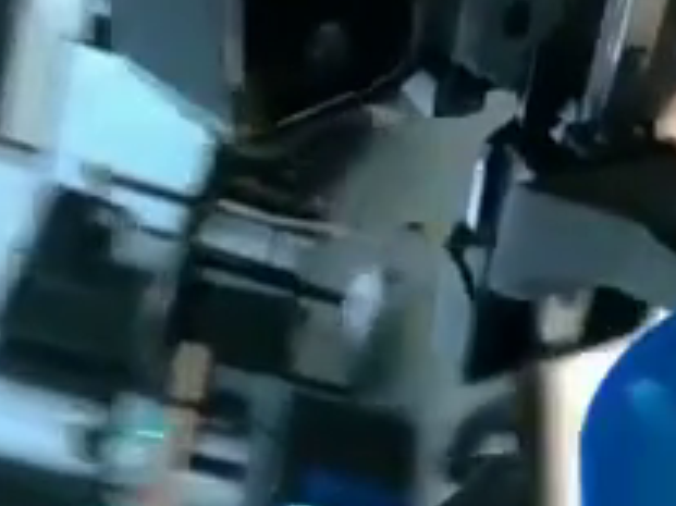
Prompt: what depth is the spot at pixel (x=96, y=347) at
Answer in a sentence.
Response: The spot at pixel (x=96, y=347) sits 4.03m from the camera.

Prompt: Given the spot at pixel (x=17, y=468) and the spot at pixel (x=566, y=132), return the one closer to the camera. Answer in a sentence.
Response: Depth-wise, of the spot at pixel (x=17, y=468) and the spot at pixel (x=566, y=132), the nearer is the spot at pixel (x=566, y=132).

Prompt: Could you work out the distance between the spot at pixel (x=269, y=406) and the spot at pixel (x=354, y=478)? Answer in a sentence.
Response: The distance from the spot at pixel (x=269, y=406) to the spot at pixel (x=354, y=478) is 0.44m.

Prompt: Which is more close to camera, the spot at pixel (x=354, y=478) or the spot at pixel (x=302, y=249)? Answer in a sentence.
Response: Weighing the spot at pixel (x=354, y=478) against the spot at pixel (x=302, y=249) for camera distance, the nearer is the spot at pixel (x=354, y=478).

Prompt: From this vantage point, how far off is the spot at pixel (x=289, y=383)? Answer in a sentence.
Response: Seen from the camera, the spot at pixel (x=289, y=383) lies at a depth of 3.94m.

Prompt: Could you estimate how far the spot at pixel (x=269, y=406) is from the camera? Answer in a sentence.
Response: The spot at pixel (x=269, y=406) sits 3.88m from the camera.

